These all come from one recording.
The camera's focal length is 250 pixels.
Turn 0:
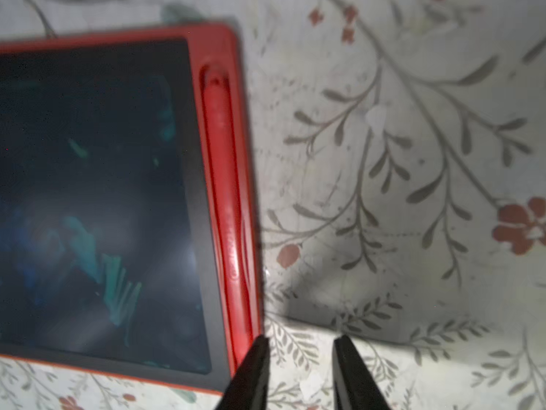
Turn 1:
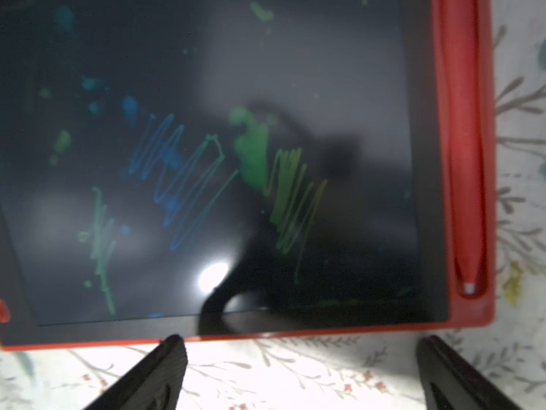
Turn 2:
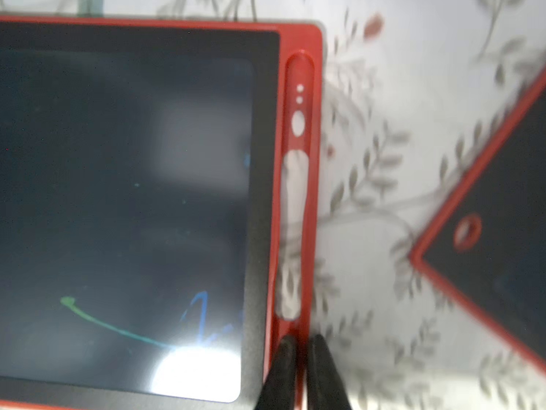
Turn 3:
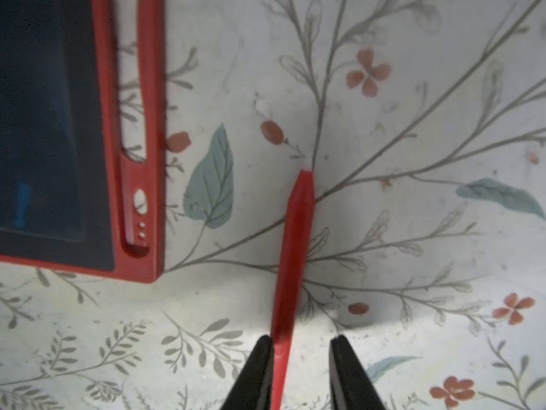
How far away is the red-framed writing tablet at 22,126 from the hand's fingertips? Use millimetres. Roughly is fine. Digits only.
117

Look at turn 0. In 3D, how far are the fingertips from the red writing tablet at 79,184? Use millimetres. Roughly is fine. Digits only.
109

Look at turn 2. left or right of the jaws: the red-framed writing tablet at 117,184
left

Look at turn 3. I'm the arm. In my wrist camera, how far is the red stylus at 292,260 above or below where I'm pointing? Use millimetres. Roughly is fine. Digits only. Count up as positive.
+33

